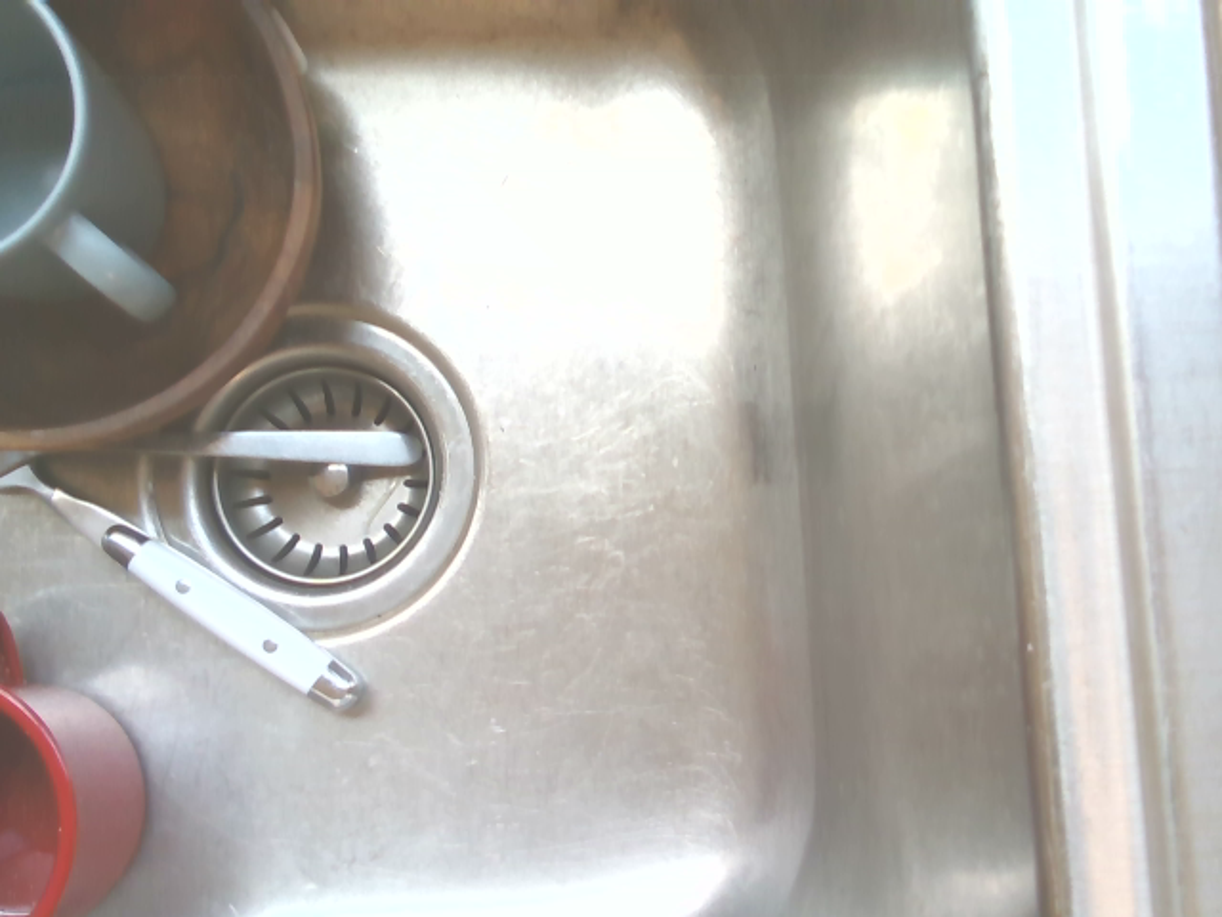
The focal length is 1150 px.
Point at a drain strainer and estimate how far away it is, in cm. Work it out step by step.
Position in the image: (329, 524)
Opposite edges: (214, 476), (434, 476)
Span in the image = 434 − 214 = 220 px
Physical span ≈ 7.2 cm
Distance from the camera = focal length × physical span ÷ span in the image = 1150 × 7.2 ÷ 220 = 37.6 cm
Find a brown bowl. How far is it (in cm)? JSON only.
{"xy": [205, 67], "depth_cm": 38.1}
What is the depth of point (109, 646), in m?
0.37
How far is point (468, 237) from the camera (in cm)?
38.6
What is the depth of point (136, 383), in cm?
37.9
